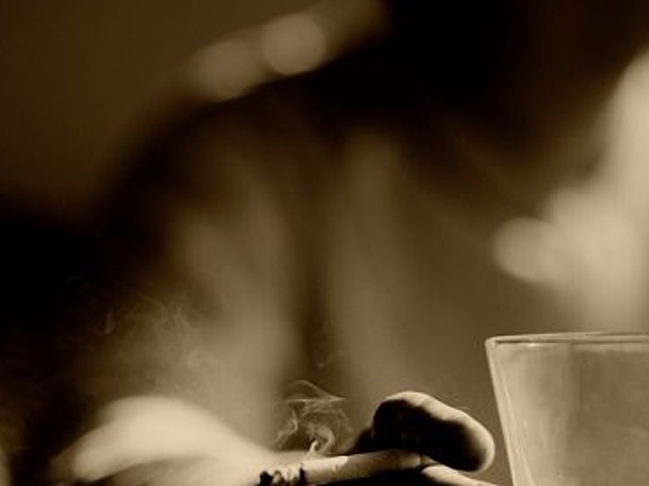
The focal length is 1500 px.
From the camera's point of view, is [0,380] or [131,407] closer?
[131,407]

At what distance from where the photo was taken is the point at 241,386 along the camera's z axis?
121 cm

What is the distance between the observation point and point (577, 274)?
125cm

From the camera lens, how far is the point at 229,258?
1.23 meters

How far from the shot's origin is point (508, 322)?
122 cm

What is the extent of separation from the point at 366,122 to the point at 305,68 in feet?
0.23

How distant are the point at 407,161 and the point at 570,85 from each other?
158 millimetres

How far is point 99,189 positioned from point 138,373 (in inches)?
6.2

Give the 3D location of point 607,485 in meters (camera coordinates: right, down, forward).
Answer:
(0.13, 0.11, 0.66)

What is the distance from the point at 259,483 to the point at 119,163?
1.96ft

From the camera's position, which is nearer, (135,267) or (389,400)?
(389,400)

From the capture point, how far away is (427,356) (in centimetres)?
121

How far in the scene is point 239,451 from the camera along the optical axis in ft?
3.00

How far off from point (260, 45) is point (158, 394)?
316mm

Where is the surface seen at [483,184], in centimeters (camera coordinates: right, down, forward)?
(13, -5, 126)

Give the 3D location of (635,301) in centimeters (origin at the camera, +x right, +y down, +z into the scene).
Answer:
(26, 5, 125)

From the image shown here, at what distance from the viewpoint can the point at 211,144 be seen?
4.14ft

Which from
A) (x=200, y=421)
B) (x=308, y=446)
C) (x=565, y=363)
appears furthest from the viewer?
(x=308, y=446)

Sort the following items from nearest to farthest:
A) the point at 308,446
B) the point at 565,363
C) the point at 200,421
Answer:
the point at 565,363, the point at 200,421, the point at 308,446

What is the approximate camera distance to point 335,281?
124 cm

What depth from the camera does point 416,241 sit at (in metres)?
1.24

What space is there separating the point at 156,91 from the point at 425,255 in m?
0.27
